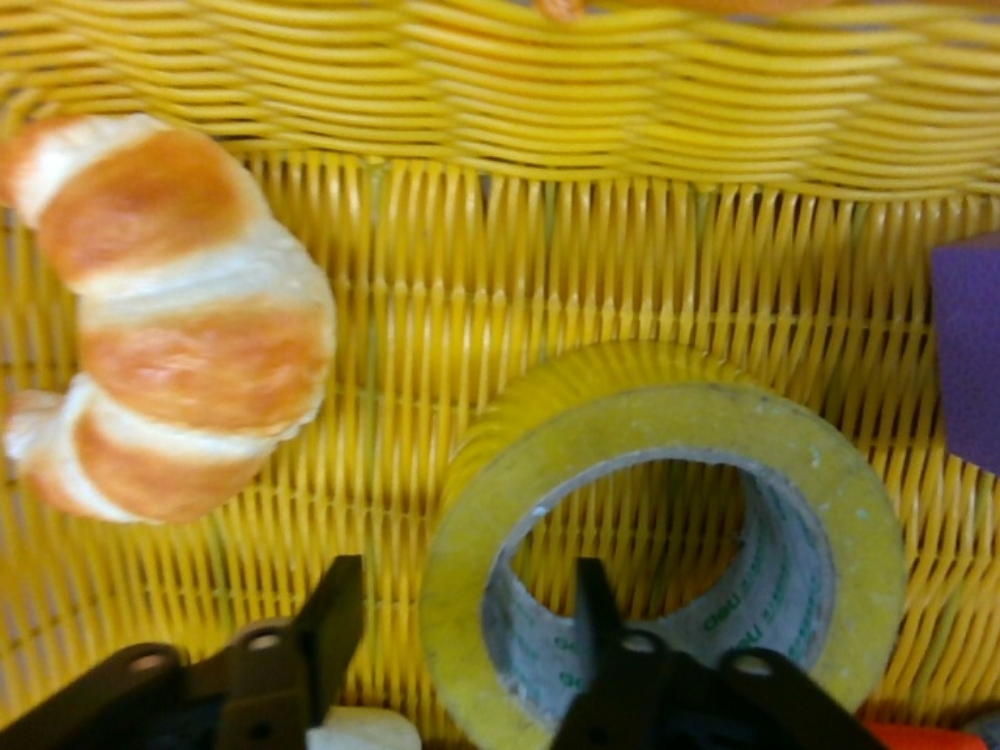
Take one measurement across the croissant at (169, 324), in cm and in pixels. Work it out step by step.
Real span ≈ 9.1 cm
Endpoints: (165, 123), (173, 521)
Span in the image = sqrt((173 - 165)^2 + (521 - 123)^2) = 398 px
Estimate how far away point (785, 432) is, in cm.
12.7
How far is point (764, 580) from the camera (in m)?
0.170
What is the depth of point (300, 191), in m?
0.161
